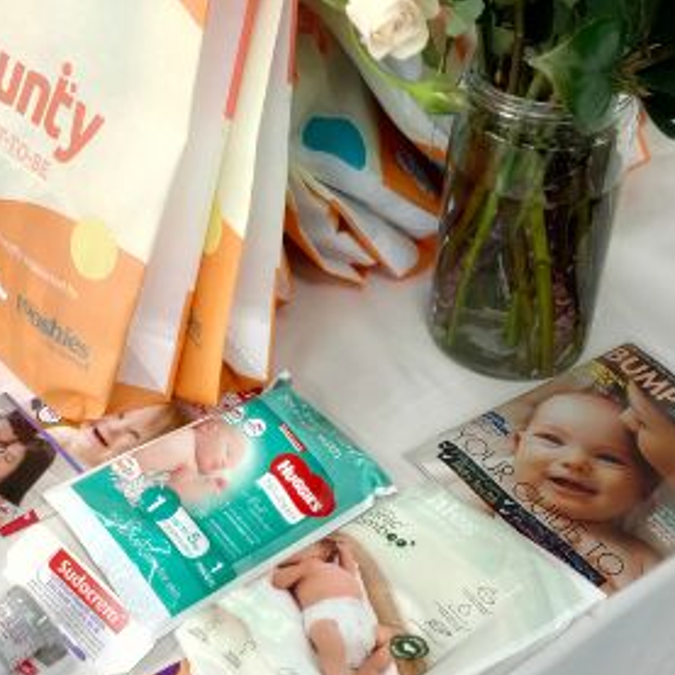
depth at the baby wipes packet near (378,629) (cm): 97.7
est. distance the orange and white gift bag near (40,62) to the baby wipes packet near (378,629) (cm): 36.9
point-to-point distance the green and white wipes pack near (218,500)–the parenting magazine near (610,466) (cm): 22.4
